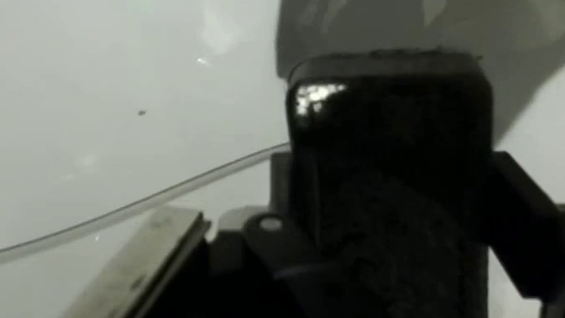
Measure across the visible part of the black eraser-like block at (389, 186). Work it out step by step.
True span ~ 4.7 cm
Edges: (290, 186), (483, 186)
Span in pixels = 483 - 290 = 193 px
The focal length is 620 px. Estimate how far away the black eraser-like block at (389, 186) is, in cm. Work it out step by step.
Distance = focal length * true span / span in pixels = 620 * 4.7 / 193 = 15.1 cm
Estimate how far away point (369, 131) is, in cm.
14.8
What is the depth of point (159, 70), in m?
0.272
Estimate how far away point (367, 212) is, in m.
0.151
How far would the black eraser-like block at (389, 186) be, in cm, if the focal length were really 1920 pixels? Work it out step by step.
Distance = focal length * true span / span in pixels = 1920 * 4.7 / 193 = 46.8 cm
